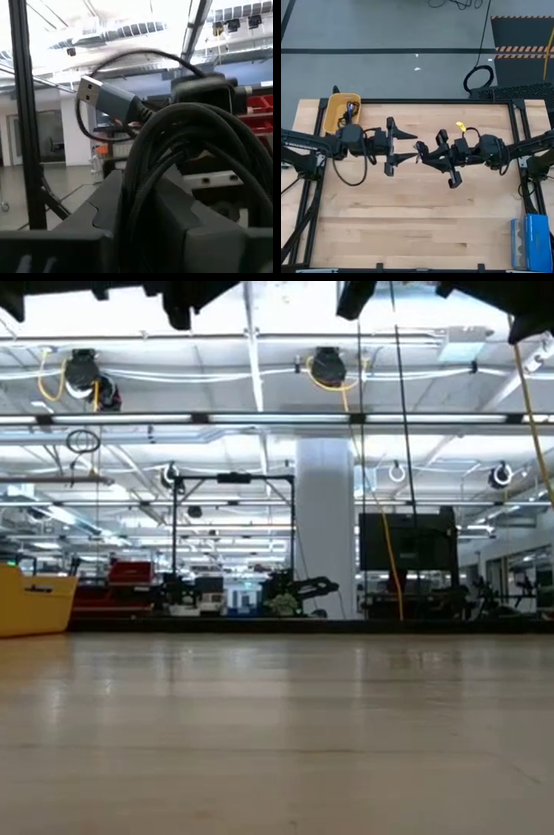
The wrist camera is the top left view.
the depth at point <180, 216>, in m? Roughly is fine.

It's 0.07 metres away.

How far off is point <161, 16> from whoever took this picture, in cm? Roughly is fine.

Roughly 409 centimetres.

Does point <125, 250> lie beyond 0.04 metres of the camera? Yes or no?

Yes

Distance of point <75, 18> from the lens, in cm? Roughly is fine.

Around 392 centimetres.

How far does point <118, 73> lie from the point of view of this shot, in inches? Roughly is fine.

It's about 205 inches away.

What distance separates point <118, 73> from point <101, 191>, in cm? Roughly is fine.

Close to 532 centimetres.

